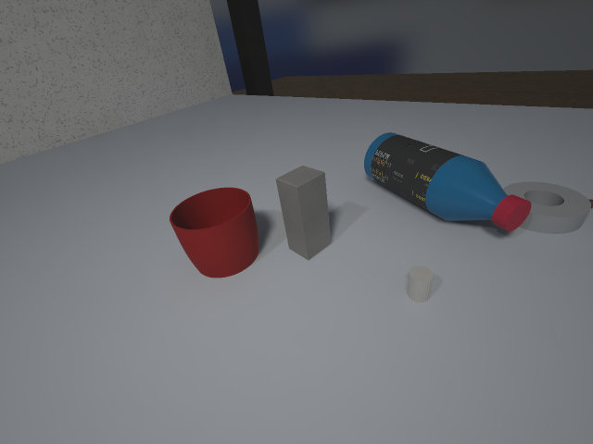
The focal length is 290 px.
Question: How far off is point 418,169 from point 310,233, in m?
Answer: 0.14

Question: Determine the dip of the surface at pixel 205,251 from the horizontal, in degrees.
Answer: 87

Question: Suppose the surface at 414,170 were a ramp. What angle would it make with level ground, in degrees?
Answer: 57

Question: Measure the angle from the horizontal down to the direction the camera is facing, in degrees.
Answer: 34

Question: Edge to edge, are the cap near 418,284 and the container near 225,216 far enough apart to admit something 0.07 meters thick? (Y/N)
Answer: Y

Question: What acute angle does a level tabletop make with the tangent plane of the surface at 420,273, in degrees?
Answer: 0

